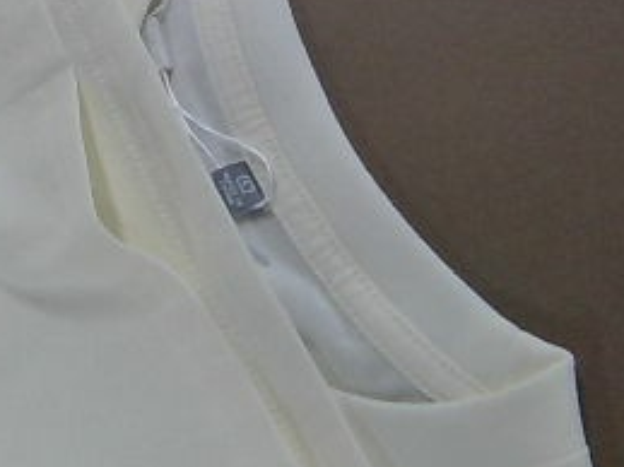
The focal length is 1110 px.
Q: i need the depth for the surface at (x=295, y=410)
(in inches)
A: 12.2 inches
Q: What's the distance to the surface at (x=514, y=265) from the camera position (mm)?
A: 298 millimetres
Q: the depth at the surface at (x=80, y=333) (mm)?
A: 331 millimetres
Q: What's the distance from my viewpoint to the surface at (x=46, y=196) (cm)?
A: 33.4 centimetres
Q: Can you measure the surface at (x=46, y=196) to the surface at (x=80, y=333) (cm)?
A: 4.3 centimetres
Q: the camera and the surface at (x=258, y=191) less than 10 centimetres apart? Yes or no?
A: no
